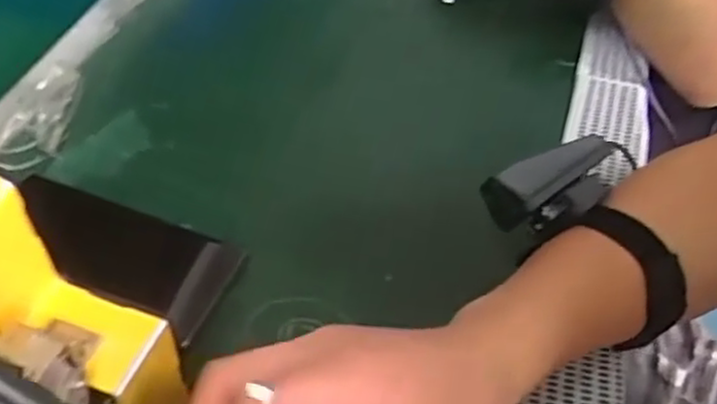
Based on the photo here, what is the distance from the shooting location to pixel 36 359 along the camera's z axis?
0.916 feet

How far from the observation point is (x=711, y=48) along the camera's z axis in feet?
1.767

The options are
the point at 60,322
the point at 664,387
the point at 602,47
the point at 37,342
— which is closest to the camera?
the point at 37,342

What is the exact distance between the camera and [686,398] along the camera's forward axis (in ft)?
1.710

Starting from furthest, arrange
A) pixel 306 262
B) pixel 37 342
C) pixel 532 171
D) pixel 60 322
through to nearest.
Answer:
pixel 306 262 > pixel 532 171 > pixel 60 322 > pixel 37 342

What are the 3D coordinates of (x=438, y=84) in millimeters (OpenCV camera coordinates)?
(64, -95, 590)

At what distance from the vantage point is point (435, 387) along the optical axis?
283 millimetres

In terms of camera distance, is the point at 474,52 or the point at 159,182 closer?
the point at 159,182

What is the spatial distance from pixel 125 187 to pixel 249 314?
0.126m

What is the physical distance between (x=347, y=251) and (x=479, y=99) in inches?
8.21

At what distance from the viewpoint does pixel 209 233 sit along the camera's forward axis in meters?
0.451

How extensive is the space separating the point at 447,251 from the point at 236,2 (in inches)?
11.94

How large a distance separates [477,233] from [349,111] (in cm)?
17.3

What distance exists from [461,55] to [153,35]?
248 mm

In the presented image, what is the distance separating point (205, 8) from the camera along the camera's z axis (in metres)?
0.604

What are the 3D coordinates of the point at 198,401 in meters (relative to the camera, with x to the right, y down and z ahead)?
(-0.060, 0.075, 0.275)

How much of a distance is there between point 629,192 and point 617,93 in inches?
7.69

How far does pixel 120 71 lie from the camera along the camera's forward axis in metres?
0.535

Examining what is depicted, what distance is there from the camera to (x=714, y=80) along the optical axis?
0.548m

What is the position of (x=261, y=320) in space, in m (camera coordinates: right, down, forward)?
(-0.055, 0.067, 0.415)

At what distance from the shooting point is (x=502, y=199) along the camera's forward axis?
1.207 feet

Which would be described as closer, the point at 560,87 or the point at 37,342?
the point at 37,342

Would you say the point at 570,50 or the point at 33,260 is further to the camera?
the point at 570,50
